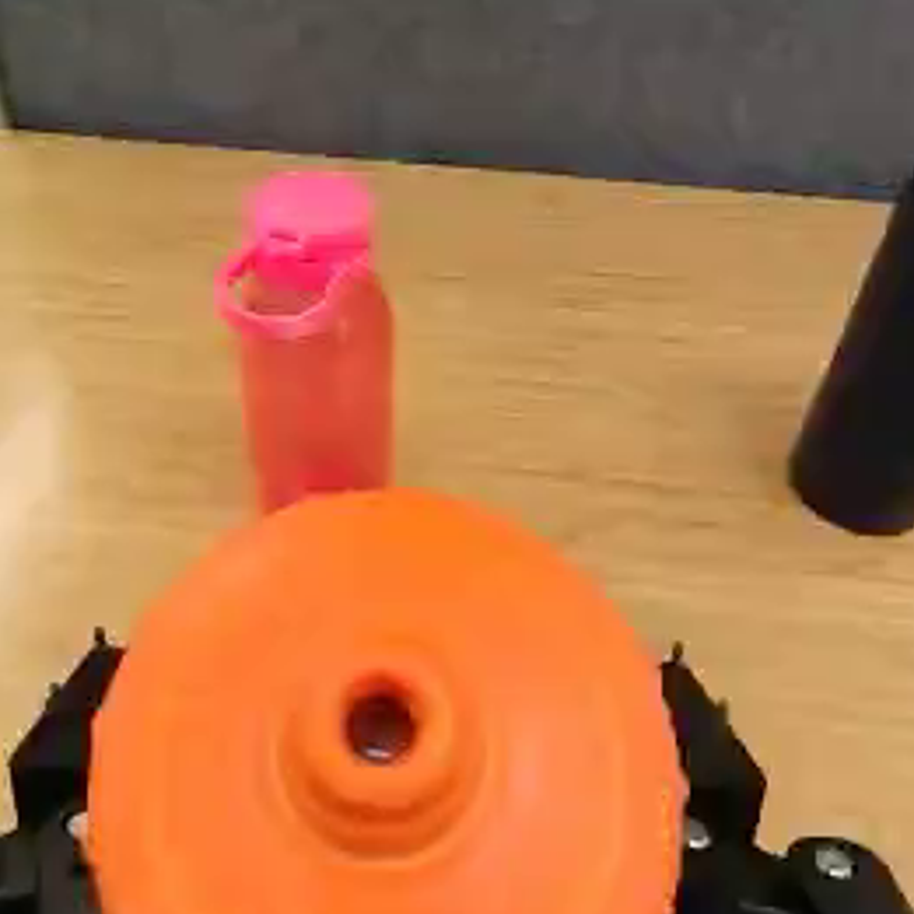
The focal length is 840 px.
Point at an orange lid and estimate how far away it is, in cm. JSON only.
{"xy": [390, 789], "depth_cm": 7.8}
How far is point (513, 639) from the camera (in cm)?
9.3
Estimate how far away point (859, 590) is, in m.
0.402
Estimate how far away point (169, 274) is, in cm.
58.4
